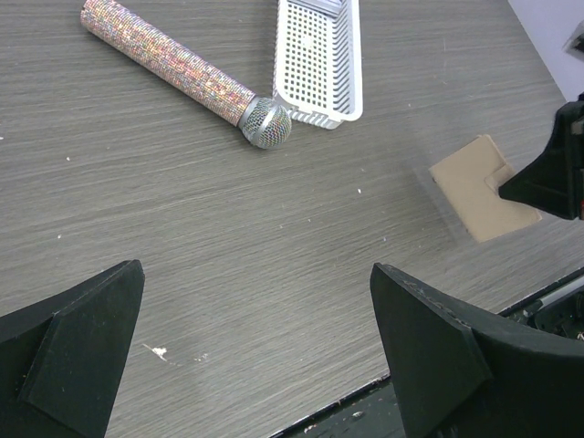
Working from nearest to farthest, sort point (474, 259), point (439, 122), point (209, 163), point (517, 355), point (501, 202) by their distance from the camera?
point (517, 355)
point (209, 163)
point (501, 202)
point (474, 259)
point (439, 122)

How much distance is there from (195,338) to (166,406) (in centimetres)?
5.6

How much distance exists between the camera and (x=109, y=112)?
1.204 feet

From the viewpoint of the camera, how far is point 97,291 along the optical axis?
10.4cm

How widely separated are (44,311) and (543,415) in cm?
10.1

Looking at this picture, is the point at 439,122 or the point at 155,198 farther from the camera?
the point at 439,122

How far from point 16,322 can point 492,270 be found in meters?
0.53

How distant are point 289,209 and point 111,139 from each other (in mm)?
188

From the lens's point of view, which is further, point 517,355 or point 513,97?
point 513,97

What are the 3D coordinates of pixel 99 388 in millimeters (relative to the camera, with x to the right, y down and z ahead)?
(-54, 47, 105)

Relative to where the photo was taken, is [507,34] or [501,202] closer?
[501,202]

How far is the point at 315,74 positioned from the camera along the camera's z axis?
1.598 feet

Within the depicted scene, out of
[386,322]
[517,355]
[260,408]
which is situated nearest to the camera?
[517,355]

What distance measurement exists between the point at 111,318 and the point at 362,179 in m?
0.39

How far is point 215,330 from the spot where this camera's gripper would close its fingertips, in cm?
21.6

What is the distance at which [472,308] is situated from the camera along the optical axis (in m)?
0.10

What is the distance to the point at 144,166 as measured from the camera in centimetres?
36.4

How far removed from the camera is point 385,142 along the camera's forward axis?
1.665 ft

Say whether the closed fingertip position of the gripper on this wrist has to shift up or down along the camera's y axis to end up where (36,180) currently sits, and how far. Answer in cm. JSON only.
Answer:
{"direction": "up", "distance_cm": 5.2}

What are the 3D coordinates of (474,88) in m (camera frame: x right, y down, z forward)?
(0.281, -0.202, 0.629)

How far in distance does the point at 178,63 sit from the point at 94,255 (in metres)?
0.20

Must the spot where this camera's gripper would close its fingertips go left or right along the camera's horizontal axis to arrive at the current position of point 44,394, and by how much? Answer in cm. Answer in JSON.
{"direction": "left", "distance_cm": 3.7}

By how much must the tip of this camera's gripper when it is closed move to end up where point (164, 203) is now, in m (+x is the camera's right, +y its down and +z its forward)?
(-0.105, -0.033, 0.212)

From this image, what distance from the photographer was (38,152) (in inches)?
12.90

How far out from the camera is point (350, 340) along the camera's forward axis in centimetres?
39.5

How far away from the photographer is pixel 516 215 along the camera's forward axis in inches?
16.75

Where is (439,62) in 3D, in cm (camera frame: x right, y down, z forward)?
(22.2, -23.7, 61.3)
